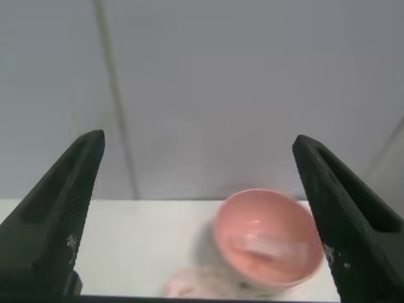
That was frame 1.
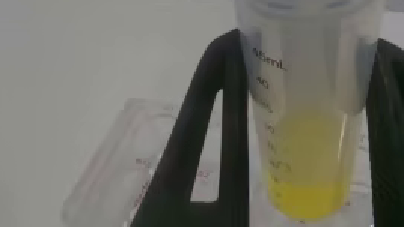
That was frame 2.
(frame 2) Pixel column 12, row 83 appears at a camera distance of 0.446 metres.
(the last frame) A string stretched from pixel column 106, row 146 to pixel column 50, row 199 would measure 0.051 metres.
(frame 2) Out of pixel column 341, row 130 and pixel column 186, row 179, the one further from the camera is pixel column 341, row 130.
